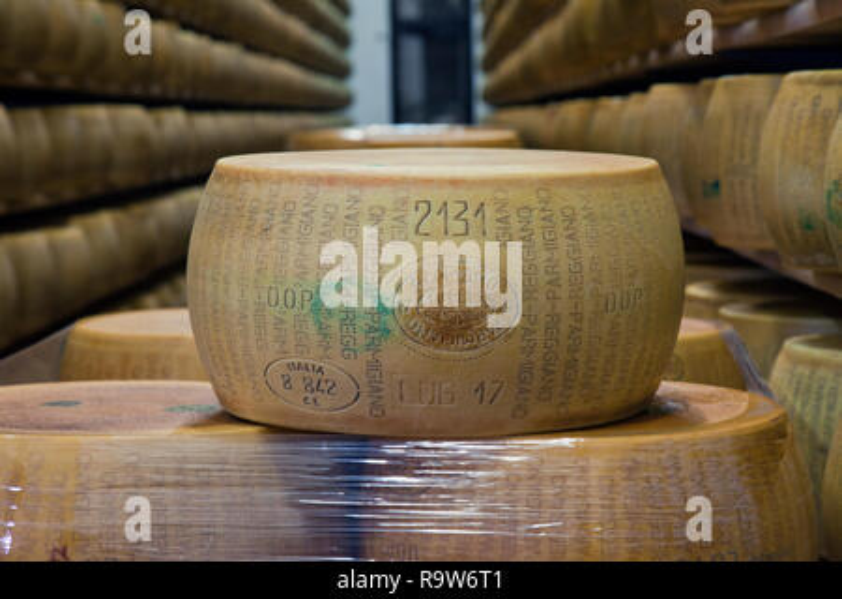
> I'd like the real length of the cheese wheel flat top at <438, 163>, please.
A. 0.8 m B. 0.4 m C. 0.2 m
B.
